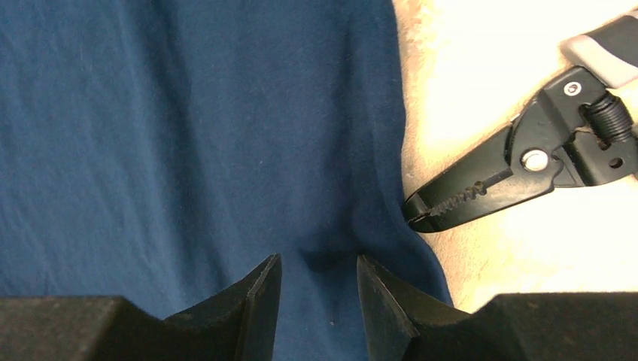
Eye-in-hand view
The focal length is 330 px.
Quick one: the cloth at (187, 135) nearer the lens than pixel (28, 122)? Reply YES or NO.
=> YES
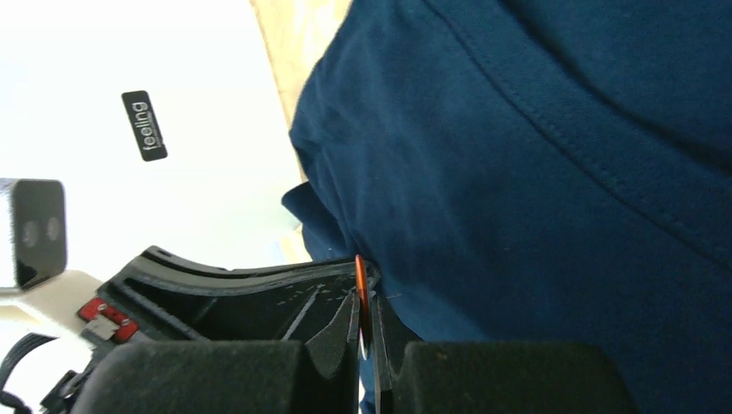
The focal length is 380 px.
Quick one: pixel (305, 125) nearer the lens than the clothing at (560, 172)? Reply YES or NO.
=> NO
